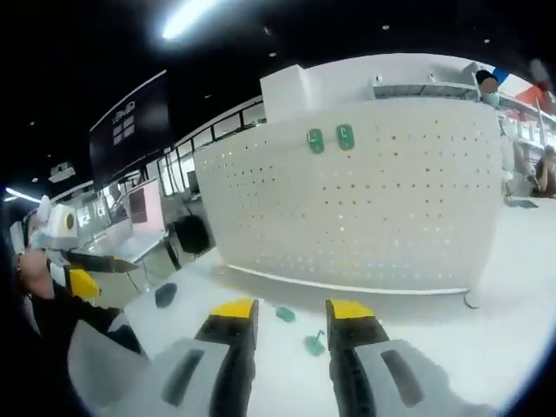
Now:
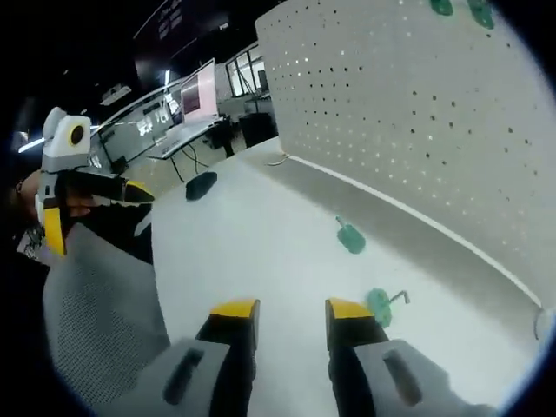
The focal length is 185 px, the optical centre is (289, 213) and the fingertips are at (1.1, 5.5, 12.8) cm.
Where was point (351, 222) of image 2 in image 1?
[282, 305]
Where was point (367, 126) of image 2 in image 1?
[290, 232]
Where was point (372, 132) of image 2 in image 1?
[294, 236]
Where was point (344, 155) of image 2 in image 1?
[273, 258]
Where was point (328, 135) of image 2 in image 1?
[259, 245]
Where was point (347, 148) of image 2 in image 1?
[276, 253]
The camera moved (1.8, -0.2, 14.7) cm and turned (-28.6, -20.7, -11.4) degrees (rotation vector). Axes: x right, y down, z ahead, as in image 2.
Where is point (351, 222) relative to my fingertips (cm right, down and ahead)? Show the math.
In image 1: (282, 305)
Lens distortion: too large to triangulate
Depth ≈ 25.6 cm
Right of the camera ≈ 9.0 cm
Down from the camera ≈ 1.3 cm
Offset = (right, down, depth) − fingertips = (9.0, 1.3, 25.6) − (1.1, 5.5, 12.8) = (7.9, -4.2, 12.8) cm
Would closing now pinch that exact spot? no
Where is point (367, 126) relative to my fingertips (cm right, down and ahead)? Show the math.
In image 1: (290, 232)
Lens distortion: too large to triangulate
Depth ≈ 23.1 cm
Right of the camera ≈ 11.4 cm
Down from the camera ≈ -12.8 cm
Offset = (right, down, depth) − fingertips = (11.4, -12.8, 23.1) − (1.1, 5.5, 12.8) = (10.3, -18.3, 10.3) cm
Would closing now pinch that exact spot? no
